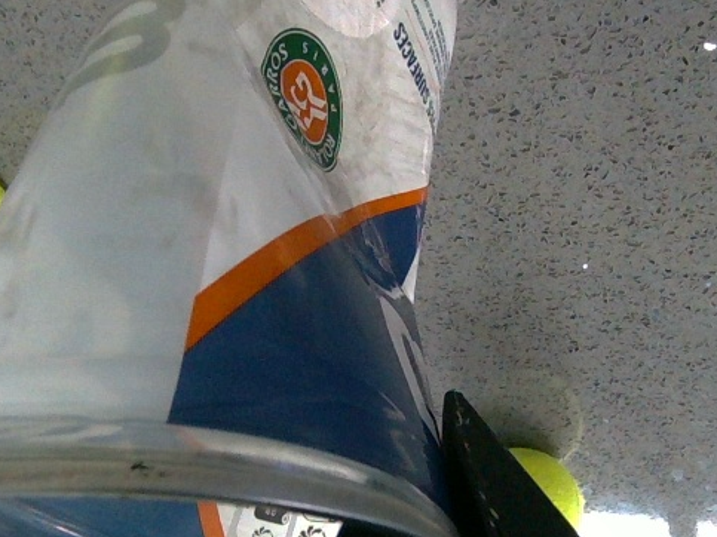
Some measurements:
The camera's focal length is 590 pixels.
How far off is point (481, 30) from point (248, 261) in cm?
about 18.3 centimetres
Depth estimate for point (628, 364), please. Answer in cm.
about 29.7 centimetres
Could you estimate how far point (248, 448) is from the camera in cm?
about 6.3 centimetres
